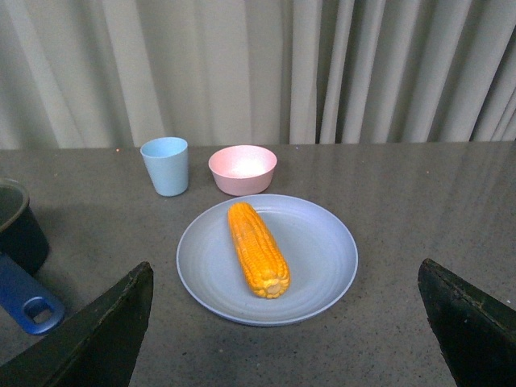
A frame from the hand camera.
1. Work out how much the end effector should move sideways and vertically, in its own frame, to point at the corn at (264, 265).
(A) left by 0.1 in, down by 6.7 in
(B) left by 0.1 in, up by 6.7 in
A
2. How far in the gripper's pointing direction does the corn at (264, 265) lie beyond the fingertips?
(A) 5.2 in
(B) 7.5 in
B
